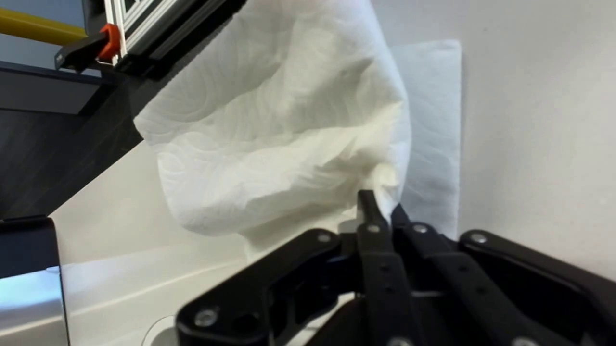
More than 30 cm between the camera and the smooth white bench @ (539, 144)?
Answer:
Nope
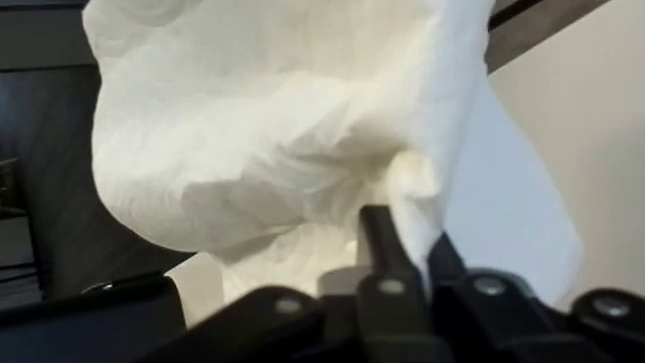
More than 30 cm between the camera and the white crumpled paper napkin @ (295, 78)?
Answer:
Nope
